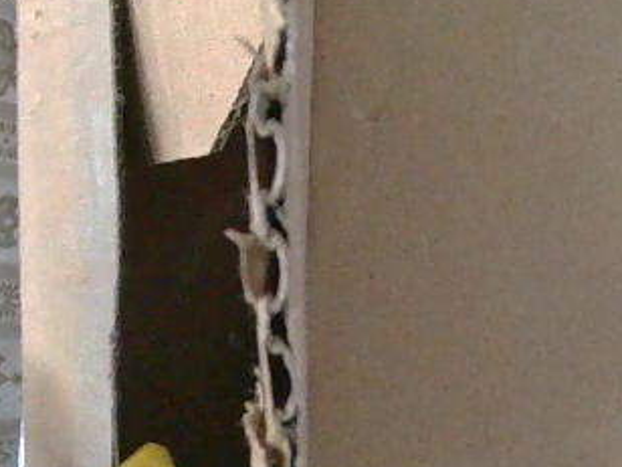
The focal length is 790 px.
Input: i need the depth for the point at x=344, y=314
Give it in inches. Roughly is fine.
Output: Estimated at 4 inches.
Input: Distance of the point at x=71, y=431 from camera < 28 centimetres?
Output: yes
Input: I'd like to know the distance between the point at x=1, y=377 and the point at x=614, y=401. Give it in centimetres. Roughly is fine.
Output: Around 65 centimetres, point to point.
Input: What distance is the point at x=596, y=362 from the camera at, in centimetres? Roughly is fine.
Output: Around 15 centimetres.
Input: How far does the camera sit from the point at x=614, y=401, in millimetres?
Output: 153 millimetres or so.
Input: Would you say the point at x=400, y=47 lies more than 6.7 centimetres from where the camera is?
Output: yes
